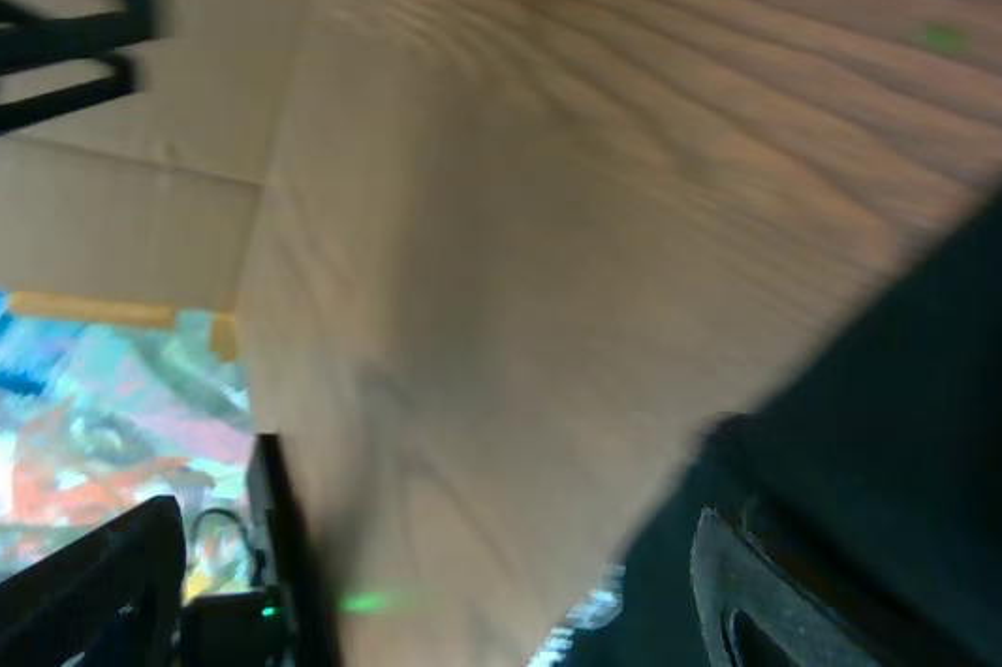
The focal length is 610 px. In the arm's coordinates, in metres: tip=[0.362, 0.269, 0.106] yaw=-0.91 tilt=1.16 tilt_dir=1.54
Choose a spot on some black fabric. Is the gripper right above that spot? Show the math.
Black fabric: at (893, 448)
Going straight down, the gripper lands at: (744, 522)
Offset right in the image ≈ 0.026 m
Offset up in the image ≈ 0.016 m
Image right, in the arm's axes = (cos(yaw), sin(yaw)) = (cos(-0.91), sin(-0.91)) = (0.614, -0.790)
Image up, in the arm's axes = (-sin(yaw), cos(yaw)) = (0.790, 0.614)
Move = offset right * image right + offset up * image up = 0.026 * (0.614, -0.790) + 0.016 * (0.790, 0.614) = (0.029, -0.011) m
New position = tip + move = (0.362, 0.269) + (0.029, -0.011) = (0.391, 0.258) m
Distance to move = sqrt(0.029^2 + (-0.011)^2) = 0.031 m
Lined up (within 0.02 m)? 0.031 >= 0.02, so no
